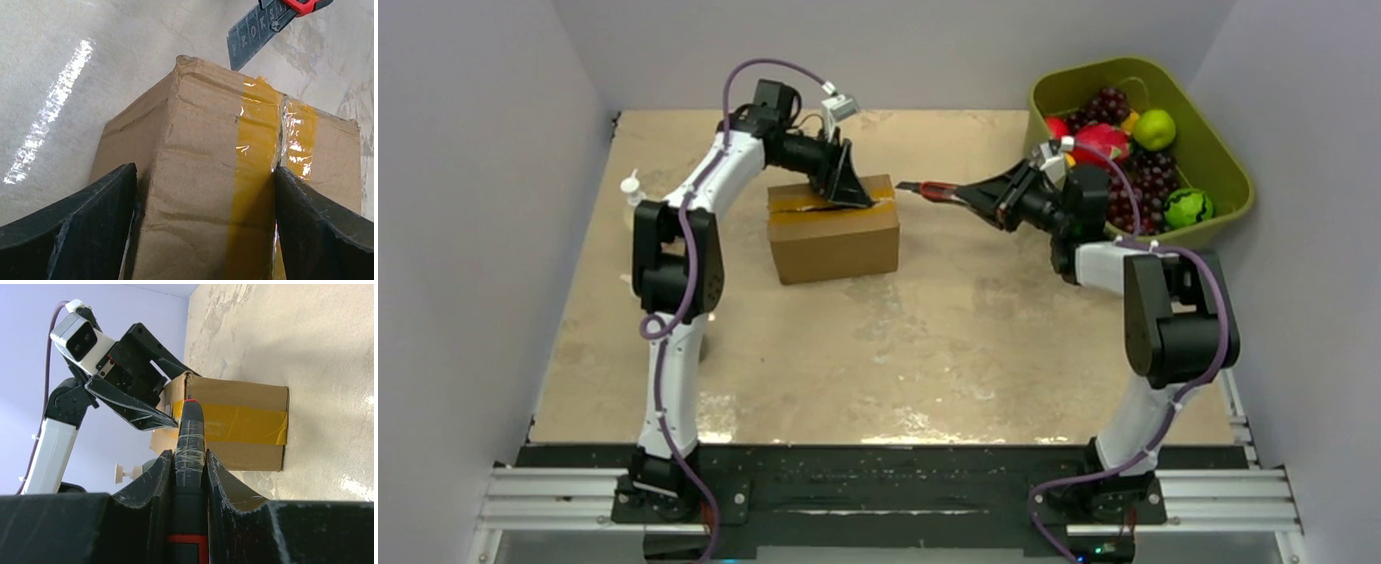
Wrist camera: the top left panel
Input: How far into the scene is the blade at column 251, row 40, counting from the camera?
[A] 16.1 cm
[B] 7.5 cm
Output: [A] 16.1 cm
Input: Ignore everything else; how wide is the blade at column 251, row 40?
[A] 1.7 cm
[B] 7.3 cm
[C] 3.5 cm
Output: [A] 1.7 cm
